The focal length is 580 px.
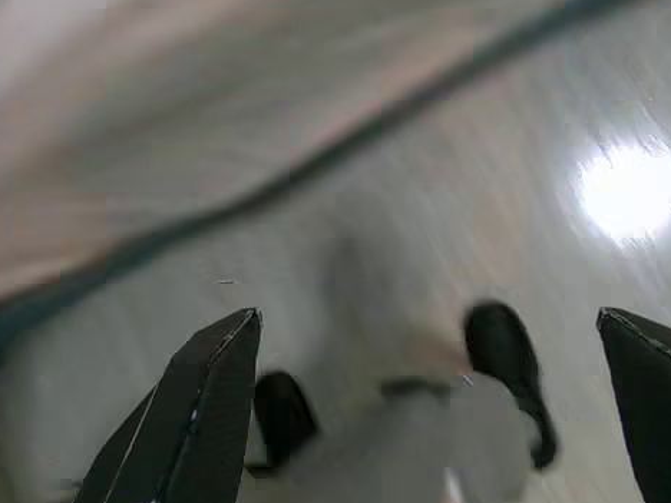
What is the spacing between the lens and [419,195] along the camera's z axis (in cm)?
62.2

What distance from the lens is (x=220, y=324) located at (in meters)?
0.108

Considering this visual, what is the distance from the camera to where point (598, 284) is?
0.583m

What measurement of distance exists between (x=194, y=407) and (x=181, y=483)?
1.1cm

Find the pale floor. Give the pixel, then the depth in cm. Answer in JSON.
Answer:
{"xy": [611, 175], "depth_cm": 57.2}

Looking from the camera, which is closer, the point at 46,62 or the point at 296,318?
the point at 46,62

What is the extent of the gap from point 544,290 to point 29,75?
497 mm

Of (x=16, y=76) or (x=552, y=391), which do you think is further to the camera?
(x=552, y=391)

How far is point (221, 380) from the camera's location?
9.0 centimetres

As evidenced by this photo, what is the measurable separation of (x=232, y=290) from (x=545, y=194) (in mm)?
369

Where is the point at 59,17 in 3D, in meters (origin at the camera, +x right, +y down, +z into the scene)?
(-0.115, -0.098, 0.252)

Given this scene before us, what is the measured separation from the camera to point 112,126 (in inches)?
12.98

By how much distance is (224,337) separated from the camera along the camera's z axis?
9.9 cm

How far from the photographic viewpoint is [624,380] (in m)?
0.101

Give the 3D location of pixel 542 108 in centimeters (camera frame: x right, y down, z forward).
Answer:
(21.3, -14.7, 58.2)

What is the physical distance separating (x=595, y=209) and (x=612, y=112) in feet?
0.325

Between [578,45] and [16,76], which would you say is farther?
[578,45]

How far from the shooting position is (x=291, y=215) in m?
0.662
